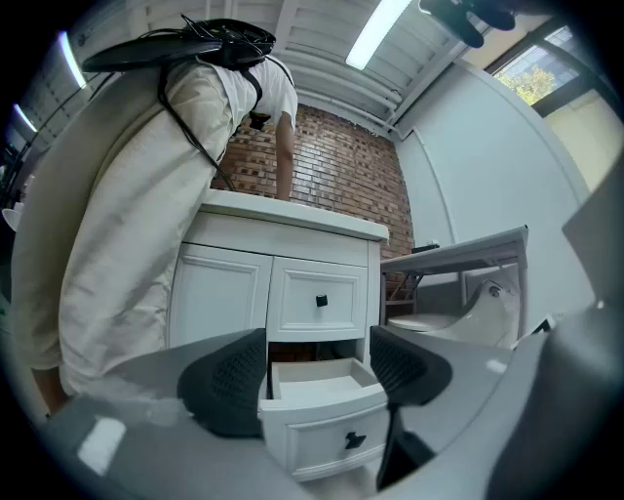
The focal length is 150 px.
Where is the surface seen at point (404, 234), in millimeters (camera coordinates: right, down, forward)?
(793, -144, 1163)

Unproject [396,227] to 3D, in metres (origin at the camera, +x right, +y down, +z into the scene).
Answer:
(0.710, -0.208, 1.154)

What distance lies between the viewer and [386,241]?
478mm

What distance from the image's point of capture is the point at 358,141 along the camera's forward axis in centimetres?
129.5

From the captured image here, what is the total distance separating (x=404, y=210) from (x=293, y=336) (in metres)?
1.397

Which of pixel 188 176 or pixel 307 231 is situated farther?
pixel 307 231

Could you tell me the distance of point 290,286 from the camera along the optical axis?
0.385m

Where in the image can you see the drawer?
(322, 410)

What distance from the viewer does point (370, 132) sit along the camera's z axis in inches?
55.60

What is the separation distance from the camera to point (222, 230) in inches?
14.34

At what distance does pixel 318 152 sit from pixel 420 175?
1.009 m

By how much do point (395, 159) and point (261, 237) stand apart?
1.790m

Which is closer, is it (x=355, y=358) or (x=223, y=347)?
(x=223, y=347)

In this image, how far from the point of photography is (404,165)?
1349 millimetres

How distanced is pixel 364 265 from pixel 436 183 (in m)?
1.239

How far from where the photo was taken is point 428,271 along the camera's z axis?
31.62 inches

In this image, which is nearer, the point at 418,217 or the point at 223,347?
the point at 223,347

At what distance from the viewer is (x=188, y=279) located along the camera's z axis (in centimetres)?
31.4
